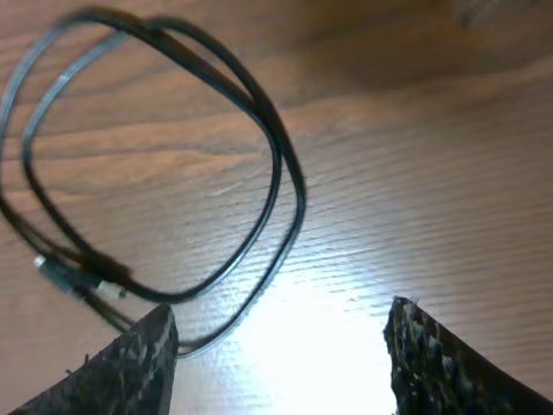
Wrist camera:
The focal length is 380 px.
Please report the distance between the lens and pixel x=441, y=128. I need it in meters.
0.171

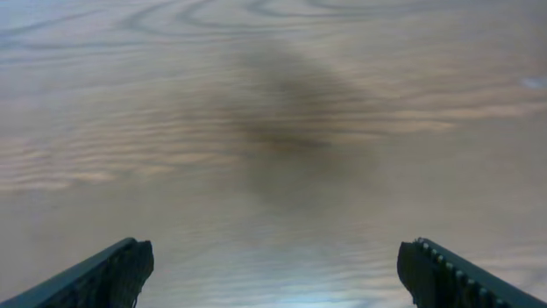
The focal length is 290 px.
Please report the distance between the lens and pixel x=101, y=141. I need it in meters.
0.379

